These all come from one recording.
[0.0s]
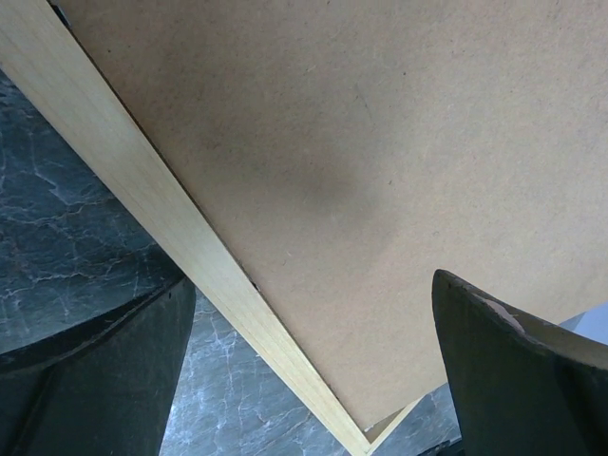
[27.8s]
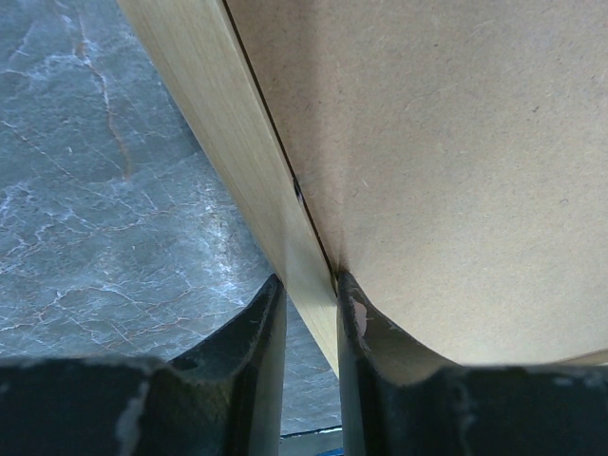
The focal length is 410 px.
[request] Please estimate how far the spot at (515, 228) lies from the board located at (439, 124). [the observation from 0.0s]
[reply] Around 94 millimeters.
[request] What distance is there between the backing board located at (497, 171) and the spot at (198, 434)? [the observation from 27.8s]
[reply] Around 117 millimeters.
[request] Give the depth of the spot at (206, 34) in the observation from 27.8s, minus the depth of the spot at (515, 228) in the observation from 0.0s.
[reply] -132 millimeters.
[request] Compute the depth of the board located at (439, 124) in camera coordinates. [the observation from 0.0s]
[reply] Around 154 millimeters.
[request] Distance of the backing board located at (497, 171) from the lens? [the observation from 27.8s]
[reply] Around 122 millimeters.
